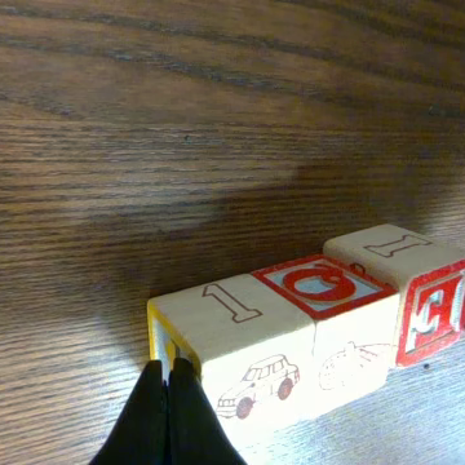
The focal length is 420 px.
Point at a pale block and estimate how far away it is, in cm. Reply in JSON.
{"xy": [421, 265], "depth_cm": 11.2}
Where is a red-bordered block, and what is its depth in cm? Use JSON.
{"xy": [315, 282], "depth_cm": 11.4}
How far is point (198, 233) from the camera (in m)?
0.112
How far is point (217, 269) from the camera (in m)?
0.119
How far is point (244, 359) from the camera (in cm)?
9.1
